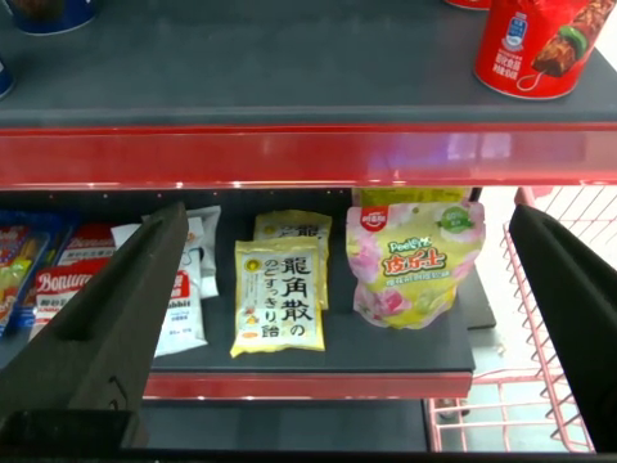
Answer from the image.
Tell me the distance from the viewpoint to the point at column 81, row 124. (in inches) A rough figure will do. ~11 in.
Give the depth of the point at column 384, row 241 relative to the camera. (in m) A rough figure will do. ~0.53 m.
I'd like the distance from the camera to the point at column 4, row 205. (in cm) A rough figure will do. ~76 cm.
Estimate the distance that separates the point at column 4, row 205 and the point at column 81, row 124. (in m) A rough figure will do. ~0.64 m.
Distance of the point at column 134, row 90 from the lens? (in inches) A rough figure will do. ~11 in.
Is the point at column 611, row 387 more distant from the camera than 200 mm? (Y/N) N.
